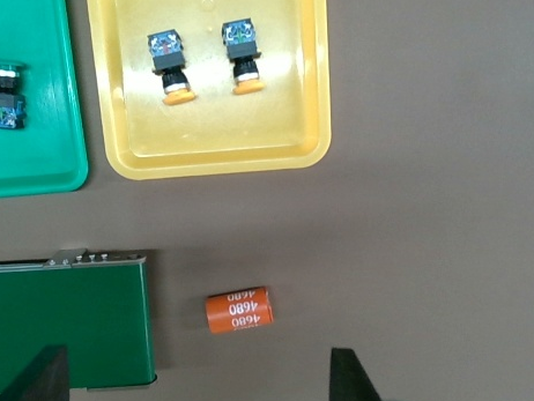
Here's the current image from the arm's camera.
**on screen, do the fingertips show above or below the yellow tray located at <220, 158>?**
below

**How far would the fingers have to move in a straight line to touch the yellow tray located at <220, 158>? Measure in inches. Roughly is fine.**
16 inches

